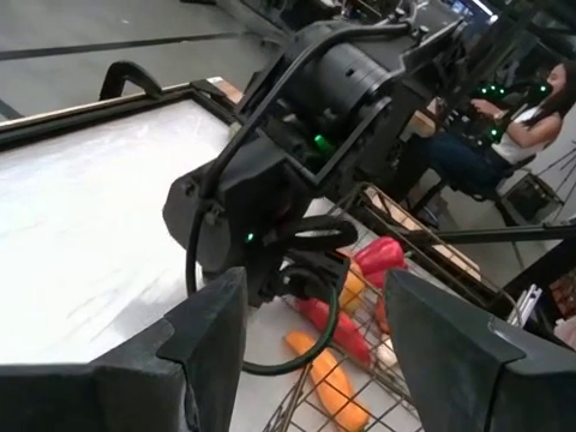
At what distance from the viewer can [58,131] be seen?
501 mm

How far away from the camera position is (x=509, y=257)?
3.572 m

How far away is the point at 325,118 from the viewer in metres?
0.248

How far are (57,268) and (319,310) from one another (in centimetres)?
28.6

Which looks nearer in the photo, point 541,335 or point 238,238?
point 238,238

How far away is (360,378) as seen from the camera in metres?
0.469

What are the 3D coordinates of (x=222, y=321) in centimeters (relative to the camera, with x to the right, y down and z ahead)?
(-1.3, 2.1, 7.8)

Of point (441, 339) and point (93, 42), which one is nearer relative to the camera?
point (441, 339)

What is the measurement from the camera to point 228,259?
0.258 m

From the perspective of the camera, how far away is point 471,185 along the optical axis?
2377mm

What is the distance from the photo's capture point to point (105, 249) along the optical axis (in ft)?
1.357

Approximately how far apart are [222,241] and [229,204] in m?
0.028

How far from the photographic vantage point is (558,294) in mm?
2957

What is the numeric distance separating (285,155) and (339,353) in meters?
0.311

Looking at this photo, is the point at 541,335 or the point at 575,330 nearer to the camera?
the point at 541,335

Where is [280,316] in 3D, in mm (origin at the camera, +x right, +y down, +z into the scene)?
(-10, 123, 477)

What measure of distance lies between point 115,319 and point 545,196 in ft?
14.418

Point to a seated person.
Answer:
[533, 133]
